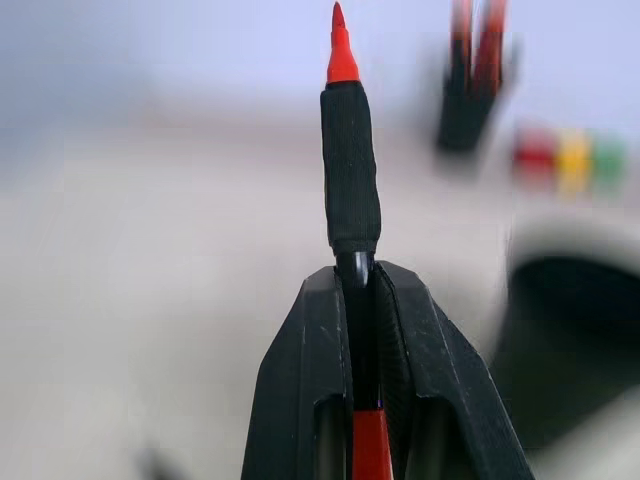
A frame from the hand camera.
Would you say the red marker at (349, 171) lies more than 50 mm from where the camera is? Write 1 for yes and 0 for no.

1

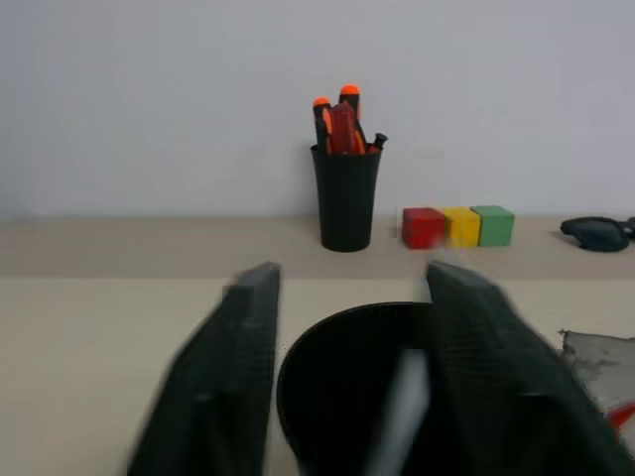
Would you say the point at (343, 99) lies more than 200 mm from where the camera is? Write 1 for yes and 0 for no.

1

